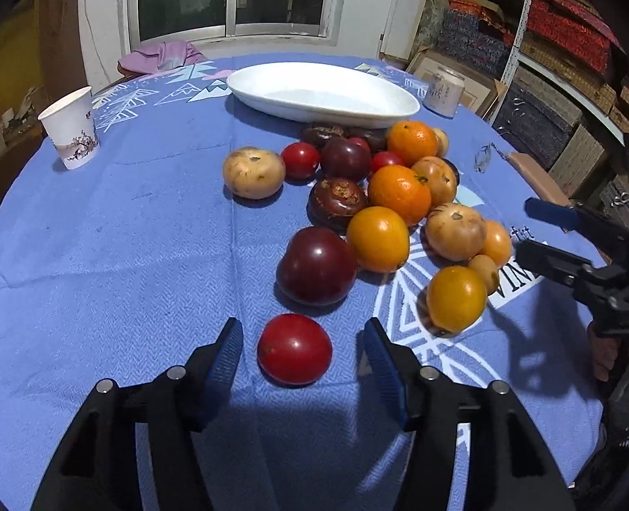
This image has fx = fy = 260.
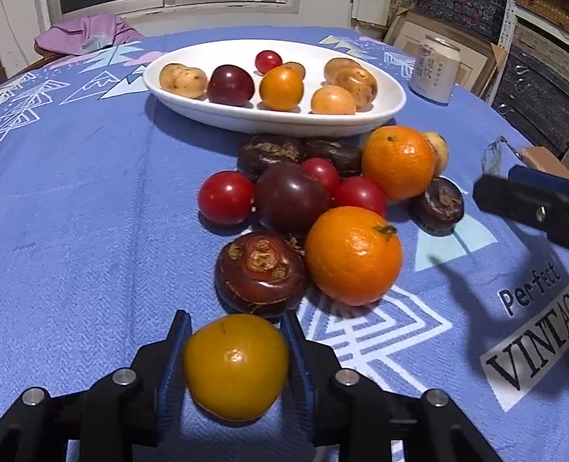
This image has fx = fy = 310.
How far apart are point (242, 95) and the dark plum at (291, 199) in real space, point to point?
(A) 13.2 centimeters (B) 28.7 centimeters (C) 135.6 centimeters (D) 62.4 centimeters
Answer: A
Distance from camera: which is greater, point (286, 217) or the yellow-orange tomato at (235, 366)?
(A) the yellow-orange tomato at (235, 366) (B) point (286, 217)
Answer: B
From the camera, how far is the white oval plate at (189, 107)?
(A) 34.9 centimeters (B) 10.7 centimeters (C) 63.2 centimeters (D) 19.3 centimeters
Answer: D
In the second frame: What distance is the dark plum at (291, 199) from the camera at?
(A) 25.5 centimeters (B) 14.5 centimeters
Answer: B
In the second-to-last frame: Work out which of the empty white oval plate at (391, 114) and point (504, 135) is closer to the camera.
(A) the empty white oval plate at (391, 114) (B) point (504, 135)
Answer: A
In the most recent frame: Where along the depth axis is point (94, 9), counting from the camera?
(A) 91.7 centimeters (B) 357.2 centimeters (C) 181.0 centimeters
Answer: A
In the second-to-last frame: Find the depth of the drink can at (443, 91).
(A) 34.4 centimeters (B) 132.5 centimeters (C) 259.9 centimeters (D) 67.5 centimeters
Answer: A
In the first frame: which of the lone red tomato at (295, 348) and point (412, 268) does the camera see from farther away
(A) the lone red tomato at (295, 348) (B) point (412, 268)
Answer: B
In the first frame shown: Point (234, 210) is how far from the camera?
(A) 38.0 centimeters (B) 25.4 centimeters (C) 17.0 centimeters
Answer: C
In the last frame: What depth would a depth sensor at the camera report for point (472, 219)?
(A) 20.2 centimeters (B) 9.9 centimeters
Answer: A
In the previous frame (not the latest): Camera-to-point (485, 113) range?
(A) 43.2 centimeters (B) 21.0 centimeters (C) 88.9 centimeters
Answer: C
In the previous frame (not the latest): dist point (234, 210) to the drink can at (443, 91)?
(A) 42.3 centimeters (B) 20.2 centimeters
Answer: A
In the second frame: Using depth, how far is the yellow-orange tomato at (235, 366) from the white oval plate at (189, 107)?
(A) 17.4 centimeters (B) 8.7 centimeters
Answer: A
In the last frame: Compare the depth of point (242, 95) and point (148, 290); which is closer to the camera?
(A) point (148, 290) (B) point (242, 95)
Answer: A
